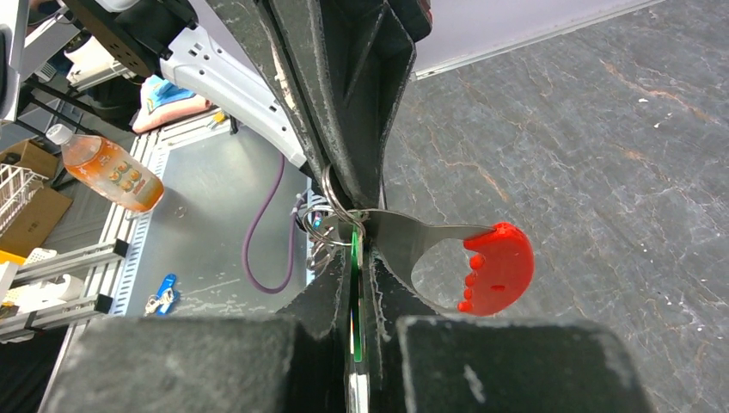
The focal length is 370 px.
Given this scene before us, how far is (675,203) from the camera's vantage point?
433mm

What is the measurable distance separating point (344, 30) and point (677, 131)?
0.532 meters

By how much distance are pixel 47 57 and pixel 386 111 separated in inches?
25.76

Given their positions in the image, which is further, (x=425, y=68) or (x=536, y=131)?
(x=425, y=68)

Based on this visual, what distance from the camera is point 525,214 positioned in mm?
485

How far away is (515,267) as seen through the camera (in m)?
0.147

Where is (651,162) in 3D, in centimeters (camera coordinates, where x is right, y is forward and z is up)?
(36.5, 46.5, 5.8)

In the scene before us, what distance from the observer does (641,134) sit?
19.21 inches

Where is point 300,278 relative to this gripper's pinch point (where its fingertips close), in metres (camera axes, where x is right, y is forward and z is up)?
(-0.089, 0.394, -0.086)

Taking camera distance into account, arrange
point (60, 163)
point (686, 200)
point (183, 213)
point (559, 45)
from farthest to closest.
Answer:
point (60, 163) > point (183, 213) > point (559, 45) > point (686, 200)

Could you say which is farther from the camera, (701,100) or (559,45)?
(559,45)

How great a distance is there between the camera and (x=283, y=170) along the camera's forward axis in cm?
66.8

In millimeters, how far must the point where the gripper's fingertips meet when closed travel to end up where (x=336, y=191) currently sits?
31

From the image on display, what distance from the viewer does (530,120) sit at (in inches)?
21.85

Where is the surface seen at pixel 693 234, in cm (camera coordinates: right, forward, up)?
(36.9, 41.1, -3.0)

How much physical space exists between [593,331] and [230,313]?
0.582 m

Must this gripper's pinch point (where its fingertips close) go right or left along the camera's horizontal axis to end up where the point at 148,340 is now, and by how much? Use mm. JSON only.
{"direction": "left", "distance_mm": 17}

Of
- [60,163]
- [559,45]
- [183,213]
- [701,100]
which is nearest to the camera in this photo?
[701,100]

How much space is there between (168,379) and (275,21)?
11.9cm

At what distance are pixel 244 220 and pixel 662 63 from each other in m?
0.684

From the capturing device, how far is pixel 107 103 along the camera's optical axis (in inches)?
56.35

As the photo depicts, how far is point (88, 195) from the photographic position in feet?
7.363

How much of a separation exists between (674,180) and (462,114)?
292 mm

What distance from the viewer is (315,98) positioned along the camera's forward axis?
122 mm

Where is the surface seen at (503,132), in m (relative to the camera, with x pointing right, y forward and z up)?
(0.212, 0.559, 0.113)

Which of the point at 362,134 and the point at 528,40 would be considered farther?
the point at 528,40

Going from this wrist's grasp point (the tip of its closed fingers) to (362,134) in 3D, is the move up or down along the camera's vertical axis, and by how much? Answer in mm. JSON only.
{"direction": "up", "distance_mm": 43}
